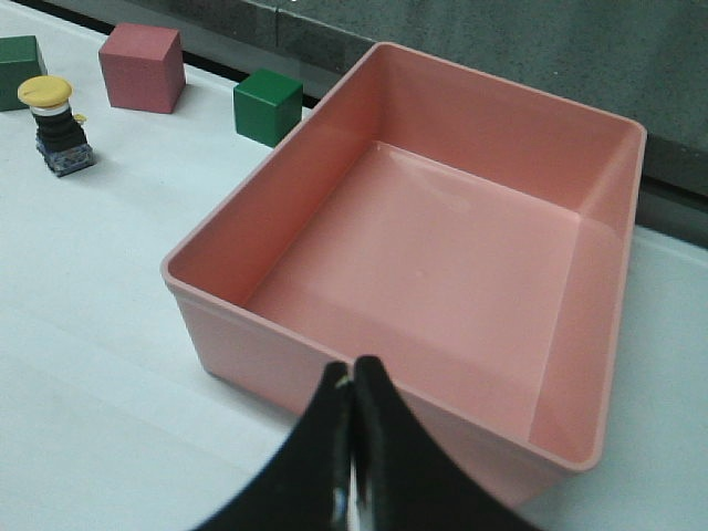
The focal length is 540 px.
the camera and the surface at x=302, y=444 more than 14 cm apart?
No.

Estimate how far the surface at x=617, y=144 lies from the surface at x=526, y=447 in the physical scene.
Around 31.4 cm.

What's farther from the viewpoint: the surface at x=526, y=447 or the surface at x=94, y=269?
The surface at x=94, y=269 is more distant.

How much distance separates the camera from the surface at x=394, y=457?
Roughly 7.6 cm from the viewpoint.

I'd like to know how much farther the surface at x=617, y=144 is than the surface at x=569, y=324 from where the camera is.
Around 7.3 cm deeper.

